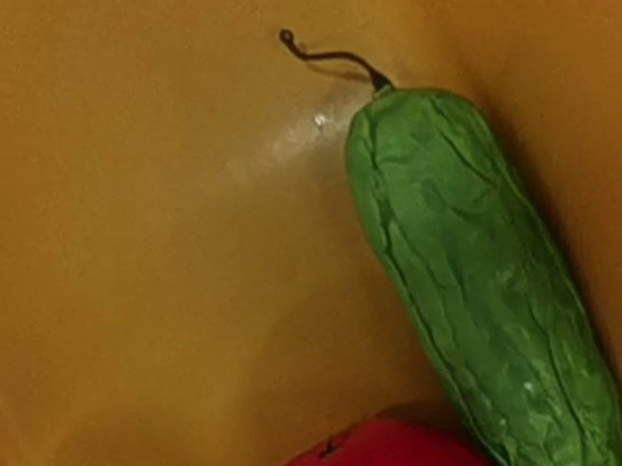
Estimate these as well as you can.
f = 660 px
1. the spot at column 488, row 261 further from lens than the spot at column 144, row 286
(1) Yes
(2) No
2
2. What's the camera's distance to the spot at column 315, row 416?
(1) 82.2 centimeters
(2) 39.1 centimeters
(3) 18.6 centimeters
3
3. Let me know the depth of the spot at column 14, row 435.
(1) 5.8 centimeters
(2) 20.1 centimeters
(3) 10.8 centimeters
(4) 3.1 centimeters
2
